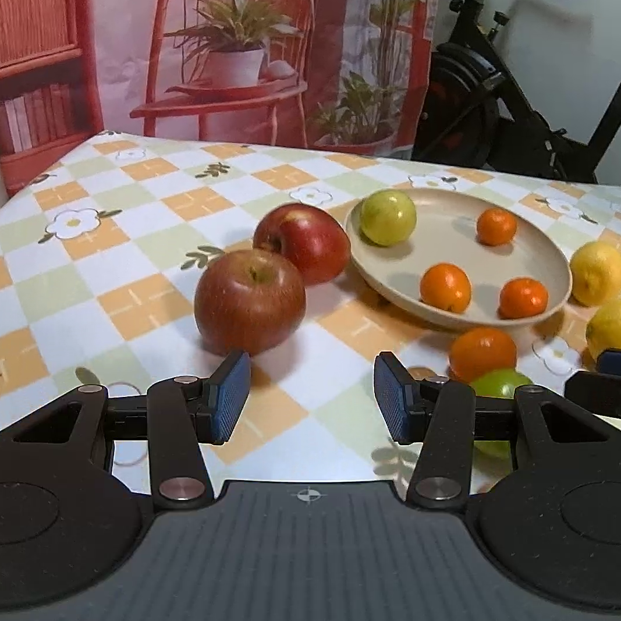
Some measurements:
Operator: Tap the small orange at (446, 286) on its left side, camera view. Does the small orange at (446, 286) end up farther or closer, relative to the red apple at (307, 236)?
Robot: Farther
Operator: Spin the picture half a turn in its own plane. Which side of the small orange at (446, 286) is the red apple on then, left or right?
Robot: Right
